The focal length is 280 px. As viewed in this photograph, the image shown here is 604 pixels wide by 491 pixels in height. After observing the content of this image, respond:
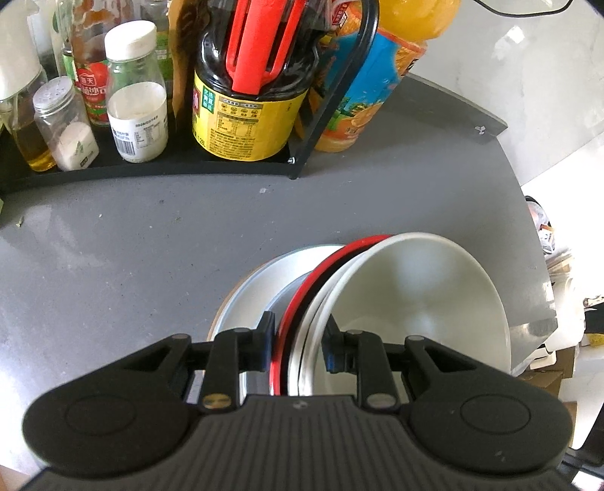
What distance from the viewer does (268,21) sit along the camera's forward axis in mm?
124

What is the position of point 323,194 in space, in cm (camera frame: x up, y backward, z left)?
(6.1, -30.2, -2.5)

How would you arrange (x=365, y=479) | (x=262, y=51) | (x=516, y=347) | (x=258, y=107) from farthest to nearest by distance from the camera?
(x=516, y=347)
(x=258, y=107)
(x=262, y=51)
(x=365, y=479)

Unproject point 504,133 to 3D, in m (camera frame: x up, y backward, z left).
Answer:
(0.322, -0.575, -0.562)

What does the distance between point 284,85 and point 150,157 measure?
144 millimetres

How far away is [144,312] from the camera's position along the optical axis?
205mm

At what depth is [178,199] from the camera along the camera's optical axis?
0.811 ft

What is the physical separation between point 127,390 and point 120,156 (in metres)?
0.26

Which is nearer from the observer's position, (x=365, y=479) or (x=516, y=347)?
(x=365, y=479)

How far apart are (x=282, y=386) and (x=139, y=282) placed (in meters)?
0.16

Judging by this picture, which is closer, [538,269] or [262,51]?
[262,51]

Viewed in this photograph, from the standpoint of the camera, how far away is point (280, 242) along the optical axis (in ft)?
0.88

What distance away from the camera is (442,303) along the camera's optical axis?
18.5 cm

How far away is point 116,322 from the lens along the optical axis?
19.4 cm

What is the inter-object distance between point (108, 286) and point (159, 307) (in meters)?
0.05

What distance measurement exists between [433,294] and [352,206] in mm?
153

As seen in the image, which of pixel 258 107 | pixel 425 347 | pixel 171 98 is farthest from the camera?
pixel 171 98

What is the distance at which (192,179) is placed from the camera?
0.26m

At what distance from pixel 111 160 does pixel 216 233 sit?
137mm

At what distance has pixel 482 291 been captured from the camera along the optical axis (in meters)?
0.16

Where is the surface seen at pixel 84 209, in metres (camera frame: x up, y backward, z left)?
(0.040, -0.211, 0.209)

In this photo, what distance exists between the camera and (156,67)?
165 mm

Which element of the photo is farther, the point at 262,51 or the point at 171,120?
the point at 171,120
